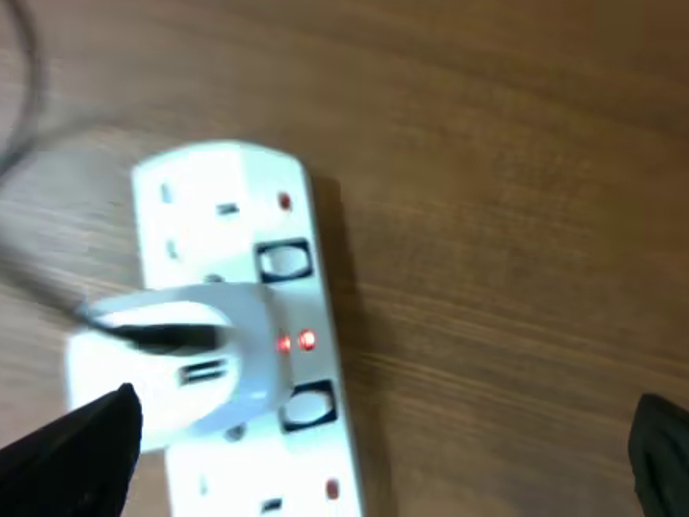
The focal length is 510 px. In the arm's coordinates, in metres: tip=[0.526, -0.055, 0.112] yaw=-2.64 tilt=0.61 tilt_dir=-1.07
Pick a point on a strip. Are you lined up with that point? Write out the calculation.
Strip: pixel (320, 368)
Where the gripper would land, going straight down: (386, 368)
Gap right in the image: about -0.025 m
Gap up in the image: about 0.001 m
Image right, in the arm's axes = (cos(yaw), sin(yaw)) = (cos(-2.64), sin(-2.64)) = (-0.877, -0.481)
Image up, in the arm's axes = (-sin(yaw), cos(yaw)) = (0.481, -0.877)
Move = gap right * image right + gap up * image up = -0.025 * (-0.877, -0.481) + 0.001 * (0.481, -0.877) = (0.022, 0.011) m
Goal = tip + move = (0.526, -0.055) + (0.022, 0.011) = (0.548, -0.044) m
Distance to move = sqrt(0.022^2 + 0.011^2) = 0.025 m
Lined up (within 0.02 m)? 0.025 >= 0.02, so no
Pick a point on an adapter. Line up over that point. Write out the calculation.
Adapter: pixel (163, 363)
Where the gripper would land, going straight down: (386, 368)
Gap right in the image: about -0.069 m
Gap up in the image: about 0.006 m
Image right, in the arm's axes = (cos(yaw), sin(yaw)) = (cos(-2.64), sin(-2.64)) = (-0.877, -0.481)
Image up, in the arm's axes = (-sin(yaw), cos(yaw)) = (0.481, -0.877)
Move = gap right * image right + gap up * image up = -0.069 * (-0.877, -0.481) + 0.006 * (0.481, -0.877) = (0.063, 0.028) m
Goal = tip + move = (0.526, -0.055) + (0.063, 0.028) = (0.589, -0.027) m
Distance to move = sqrt(0.063^2 + 0.028^2) = 0.069 m
Lined up before moving (within 0.02 m)? 0.069 >= 0.02, so no
